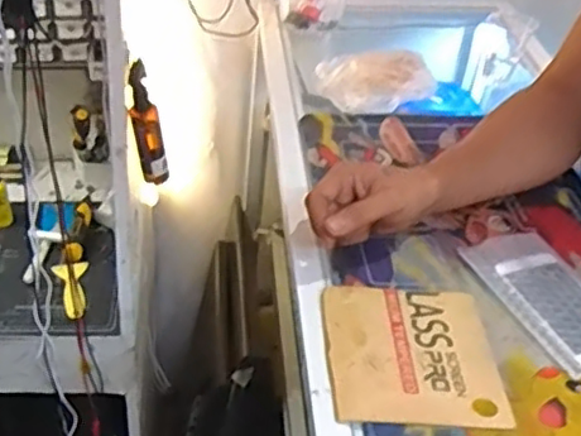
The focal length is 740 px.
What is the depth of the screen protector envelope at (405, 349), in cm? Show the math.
Opposite edges: (325, 356), (494, 357)
Real size: about 14.6 cm
Size in the image = sqrt((494 - 325)^2 + (357 - 356)^2) = 169 px
Depth = focal length * real size / size in the image = 740 * 14.6 / 169 = 63.9 cm
